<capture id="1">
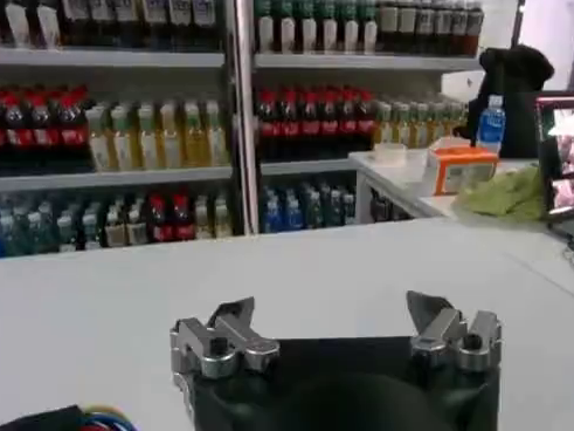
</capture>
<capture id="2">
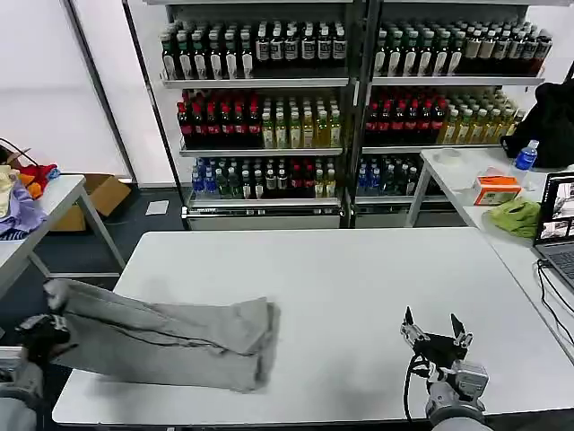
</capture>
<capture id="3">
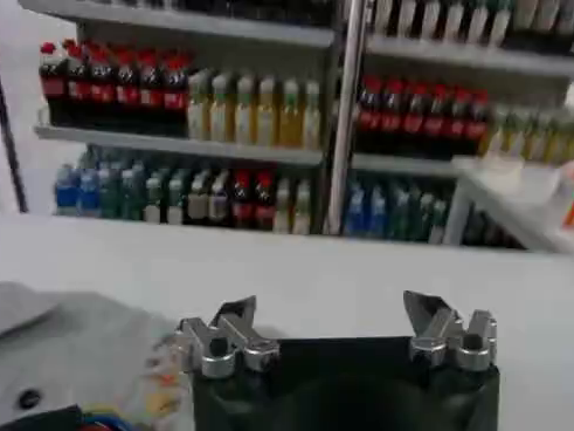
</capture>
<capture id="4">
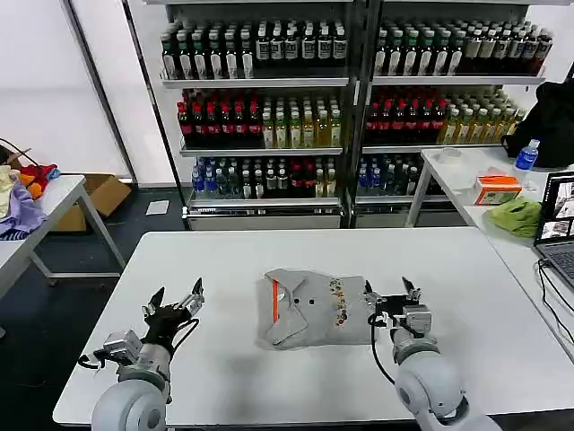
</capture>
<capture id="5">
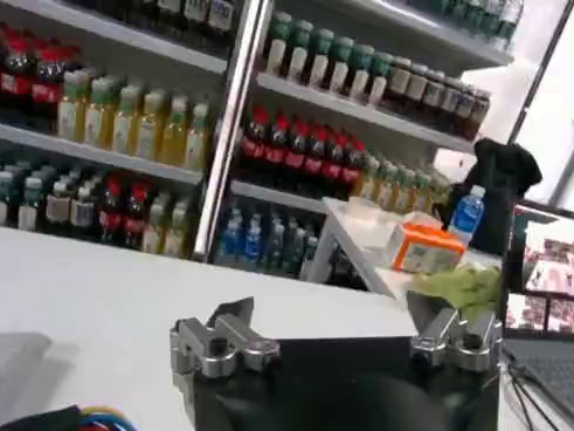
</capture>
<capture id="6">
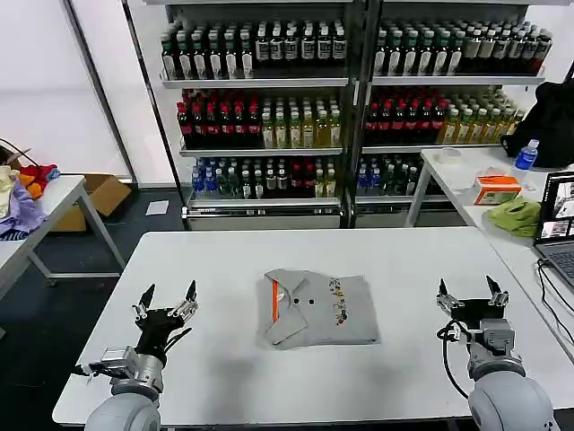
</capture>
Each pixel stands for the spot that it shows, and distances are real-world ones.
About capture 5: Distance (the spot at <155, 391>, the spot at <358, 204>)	0.86 m
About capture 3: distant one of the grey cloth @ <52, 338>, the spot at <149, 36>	The spot at <149, 36>
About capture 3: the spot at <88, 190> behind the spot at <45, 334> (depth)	0.98 m
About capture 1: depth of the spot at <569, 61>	2.18 m
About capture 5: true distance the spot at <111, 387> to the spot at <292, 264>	1.13 m
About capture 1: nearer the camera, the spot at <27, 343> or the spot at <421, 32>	The spot at <27, 343>
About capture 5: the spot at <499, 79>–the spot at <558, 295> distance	1.55 m
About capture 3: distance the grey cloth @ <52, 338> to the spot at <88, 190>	1.10 m
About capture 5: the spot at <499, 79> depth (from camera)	1.84 m
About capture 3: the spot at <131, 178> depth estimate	1.33 m
